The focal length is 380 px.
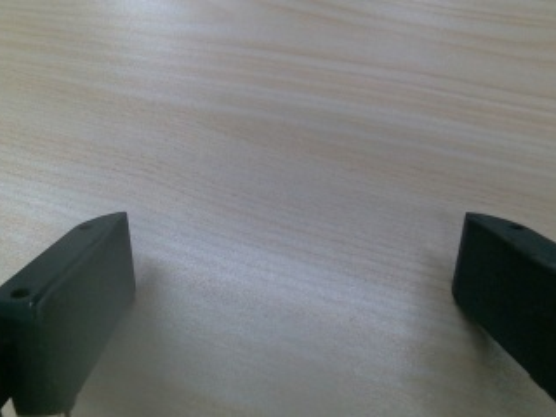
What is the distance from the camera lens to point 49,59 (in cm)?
13.6

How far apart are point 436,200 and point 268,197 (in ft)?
0.17

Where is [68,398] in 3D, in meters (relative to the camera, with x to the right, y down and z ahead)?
(-0.035, 0.032, 0.062)

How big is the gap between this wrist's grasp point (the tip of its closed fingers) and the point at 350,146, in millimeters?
35

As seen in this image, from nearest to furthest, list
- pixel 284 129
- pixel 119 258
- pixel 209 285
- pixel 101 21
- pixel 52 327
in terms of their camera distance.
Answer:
pixel 52 327 → pixel 119 258 → pixel 209 285 → pixel 284 129 → pixel 101 21

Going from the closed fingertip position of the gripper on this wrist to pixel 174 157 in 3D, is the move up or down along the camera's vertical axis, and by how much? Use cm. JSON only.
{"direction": "up", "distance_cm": 2.3}

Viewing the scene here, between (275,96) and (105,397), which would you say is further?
(275,96)

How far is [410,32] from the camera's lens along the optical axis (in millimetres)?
151

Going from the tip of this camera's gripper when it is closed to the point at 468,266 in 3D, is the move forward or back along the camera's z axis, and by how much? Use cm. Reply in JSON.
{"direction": "back", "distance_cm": 2.8}

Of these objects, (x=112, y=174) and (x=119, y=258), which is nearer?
(x=119, y=258)

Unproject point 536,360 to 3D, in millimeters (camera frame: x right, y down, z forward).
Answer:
(46, 27, 69)

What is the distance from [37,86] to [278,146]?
0.09m

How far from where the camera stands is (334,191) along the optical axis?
11.5 cm

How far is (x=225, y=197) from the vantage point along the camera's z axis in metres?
0.11

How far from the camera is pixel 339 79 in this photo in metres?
0.14

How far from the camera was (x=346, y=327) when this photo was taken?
0.10 metres

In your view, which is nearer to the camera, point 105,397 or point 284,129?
point 105,397

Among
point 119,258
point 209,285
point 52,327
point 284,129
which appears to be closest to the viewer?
point 52,327

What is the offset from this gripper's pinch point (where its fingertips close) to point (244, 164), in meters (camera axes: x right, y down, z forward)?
(-0.014, -0.020, 0.006)

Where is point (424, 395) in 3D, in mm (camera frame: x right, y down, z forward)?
(35, 44, 91)

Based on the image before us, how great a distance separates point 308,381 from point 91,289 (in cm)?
5.4

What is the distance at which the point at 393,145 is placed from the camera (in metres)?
0.12

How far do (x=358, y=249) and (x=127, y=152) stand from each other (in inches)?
3.06

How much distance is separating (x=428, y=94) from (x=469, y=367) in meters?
0.09

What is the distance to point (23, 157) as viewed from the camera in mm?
117

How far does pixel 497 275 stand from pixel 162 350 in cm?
7.7

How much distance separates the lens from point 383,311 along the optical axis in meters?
0.10
